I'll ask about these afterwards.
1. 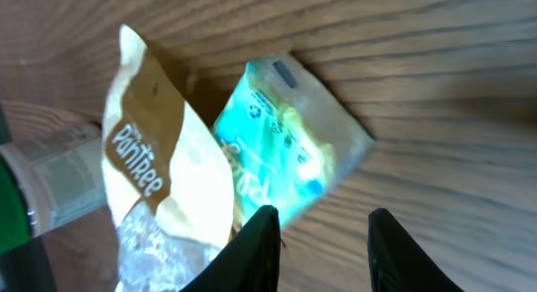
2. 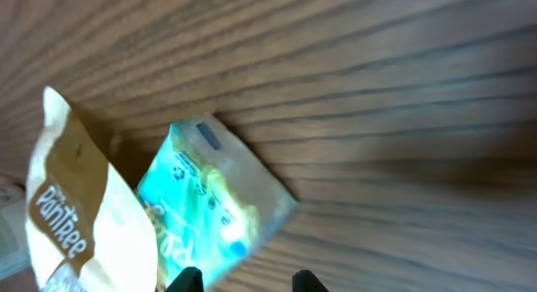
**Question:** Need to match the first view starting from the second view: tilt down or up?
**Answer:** Down

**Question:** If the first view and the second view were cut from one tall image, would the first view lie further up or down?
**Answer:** Down

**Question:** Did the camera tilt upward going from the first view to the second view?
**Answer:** Yes

